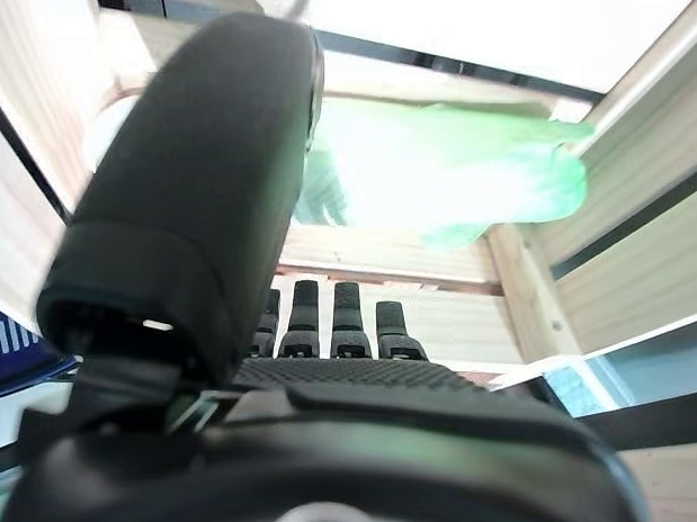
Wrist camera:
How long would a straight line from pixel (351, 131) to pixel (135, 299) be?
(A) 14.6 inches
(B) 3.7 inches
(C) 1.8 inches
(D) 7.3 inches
(D) 7.3 inches
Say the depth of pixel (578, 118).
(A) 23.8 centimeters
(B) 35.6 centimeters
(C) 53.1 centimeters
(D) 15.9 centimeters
(A) 23.8 centimeters
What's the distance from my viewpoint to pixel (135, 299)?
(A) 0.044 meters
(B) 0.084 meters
(A) 0.044 meters
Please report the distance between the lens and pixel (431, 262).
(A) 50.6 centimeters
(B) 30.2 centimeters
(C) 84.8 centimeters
(B) 30.2 centimeters
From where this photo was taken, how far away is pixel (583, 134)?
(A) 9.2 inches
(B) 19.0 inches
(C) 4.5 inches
(A) 9.2 inches
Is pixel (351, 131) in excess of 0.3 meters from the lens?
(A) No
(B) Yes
(A) No
